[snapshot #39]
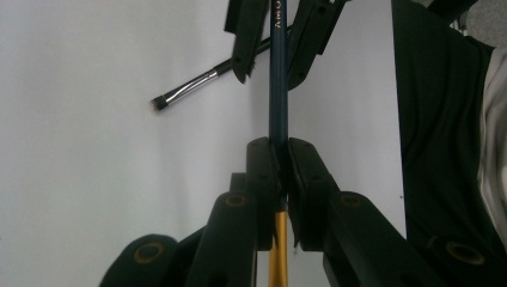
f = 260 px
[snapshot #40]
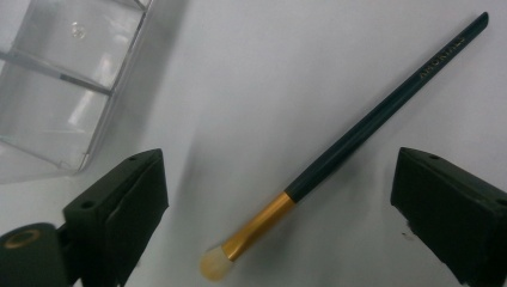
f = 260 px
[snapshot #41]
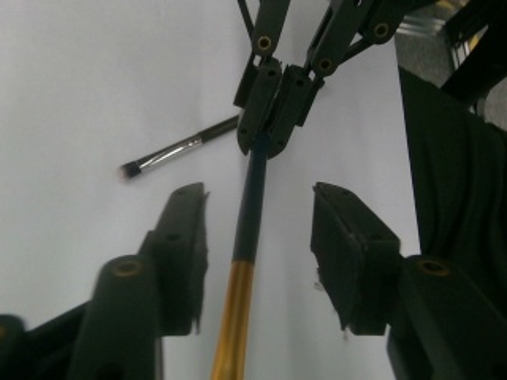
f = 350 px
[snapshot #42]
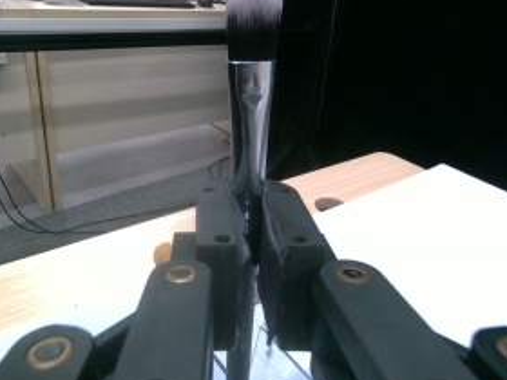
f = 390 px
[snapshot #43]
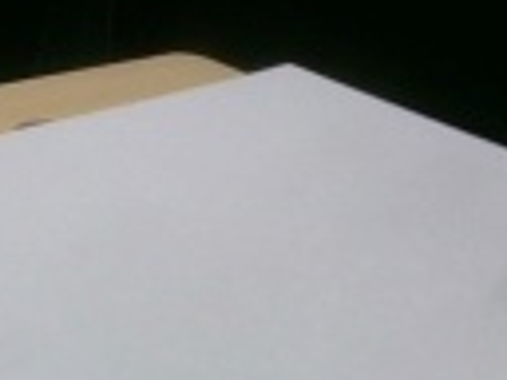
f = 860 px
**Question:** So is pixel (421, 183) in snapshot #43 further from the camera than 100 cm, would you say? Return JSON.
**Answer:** {"answer": false}

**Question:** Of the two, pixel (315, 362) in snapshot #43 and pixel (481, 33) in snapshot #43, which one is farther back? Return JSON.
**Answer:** {"answer": "pixel (481, 33) in snapshot #43"}

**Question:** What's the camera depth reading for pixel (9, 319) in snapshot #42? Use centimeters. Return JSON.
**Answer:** {"answer_cm": 30.2}

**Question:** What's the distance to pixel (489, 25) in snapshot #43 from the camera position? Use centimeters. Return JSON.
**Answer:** {"answer_cm": 125.9}

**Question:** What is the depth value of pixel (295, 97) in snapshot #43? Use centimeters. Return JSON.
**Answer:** {"answer_cm": 65.4}

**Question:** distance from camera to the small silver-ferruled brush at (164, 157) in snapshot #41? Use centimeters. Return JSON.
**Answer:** {"answer_cm": 20.1}

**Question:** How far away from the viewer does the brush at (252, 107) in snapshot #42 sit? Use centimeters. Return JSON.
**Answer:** {"answer_cm": 8.9}

